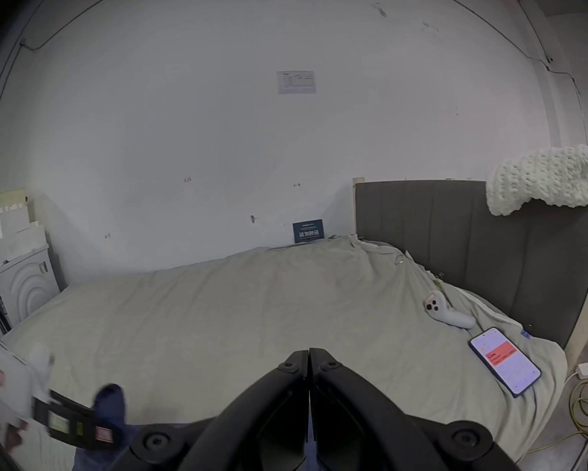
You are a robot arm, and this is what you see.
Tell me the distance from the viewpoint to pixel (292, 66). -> Pixel (292, 66) sits about 42.2 in away.
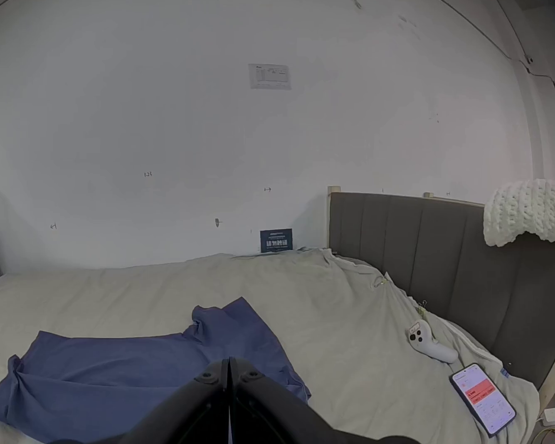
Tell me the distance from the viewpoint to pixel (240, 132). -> Pixel (240, 132) sits about 45.9 in away.
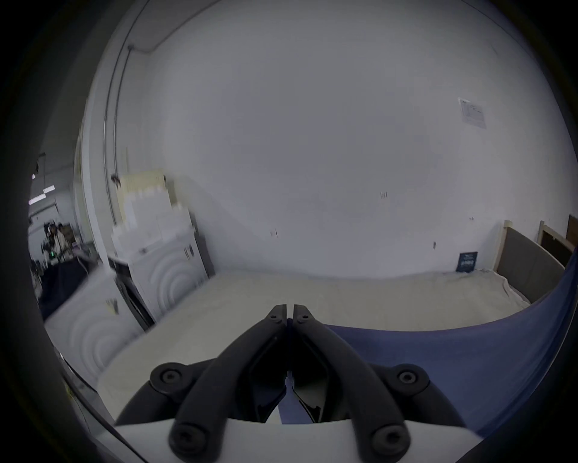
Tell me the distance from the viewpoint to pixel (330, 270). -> Pixel (330, 270) sits about 39.7 in away.
